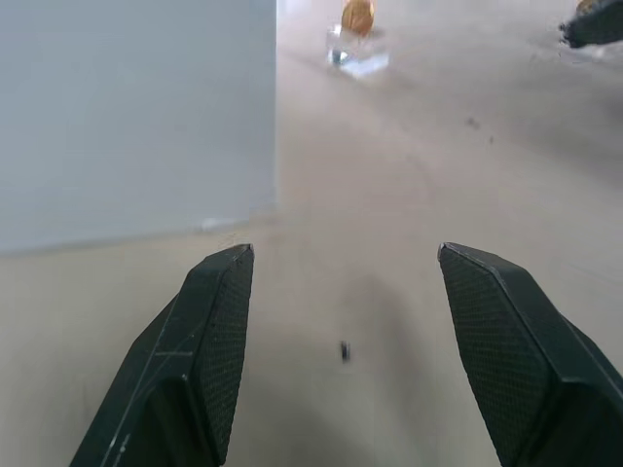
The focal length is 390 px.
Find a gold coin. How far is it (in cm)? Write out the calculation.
Position in the image: (357, 15)
Endpoints: (342, 18), (373, 18)
Apparent size = 373 - 342 = 31 px
Real size ≈ 1.9 cm
Distance = focal length × real size / apparent size = 390 × 1.9 / 31 = 23.9 cm
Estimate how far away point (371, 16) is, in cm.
23.5
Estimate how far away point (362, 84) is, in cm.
21.7
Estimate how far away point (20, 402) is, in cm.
8.9
